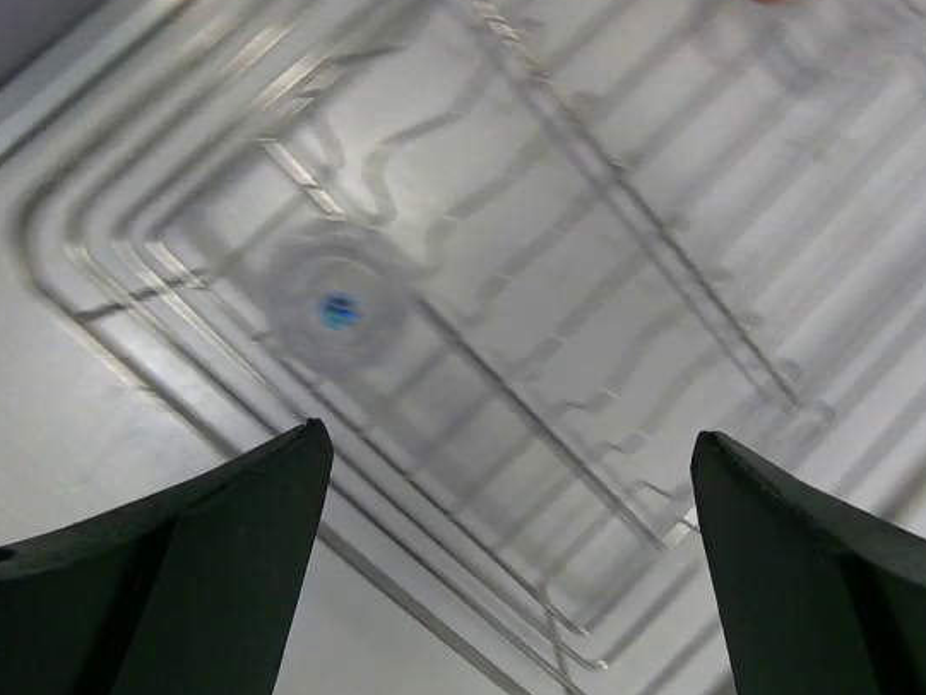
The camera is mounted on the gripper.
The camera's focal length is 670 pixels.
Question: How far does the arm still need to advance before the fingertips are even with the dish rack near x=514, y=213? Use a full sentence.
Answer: The approach depth from the fingertips to the dish rack is about 18.5 centimeters.

